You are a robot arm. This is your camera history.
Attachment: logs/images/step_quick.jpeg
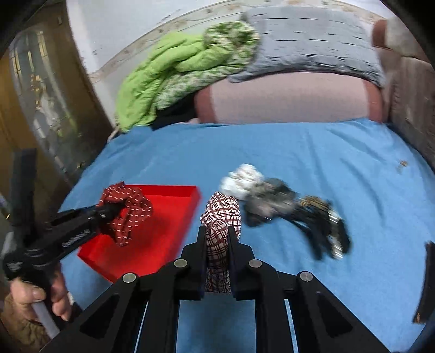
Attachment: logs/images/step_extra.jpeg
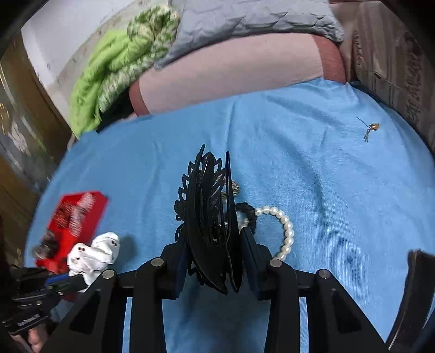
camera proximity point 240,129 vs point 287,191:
Point 287,191.
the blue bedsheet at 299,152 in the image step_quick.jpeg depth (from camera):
36.9 centimeters.
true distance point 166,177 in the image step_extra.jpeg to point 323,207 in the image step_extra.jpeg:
25.7 centimeters.
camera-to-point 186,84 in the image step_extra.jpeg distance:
45.3 centimeters.
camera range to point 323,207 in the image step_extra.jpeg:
17.0 centimeters.
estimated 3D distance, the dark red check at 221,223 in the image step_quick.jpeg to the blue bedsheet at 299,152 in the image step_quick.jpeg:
33.8 centimeters.
